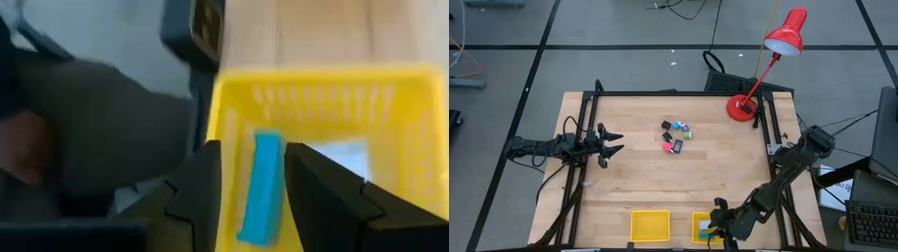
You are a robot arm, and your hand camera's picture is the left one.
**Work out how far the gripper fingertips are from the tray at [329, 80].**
3.0 inches

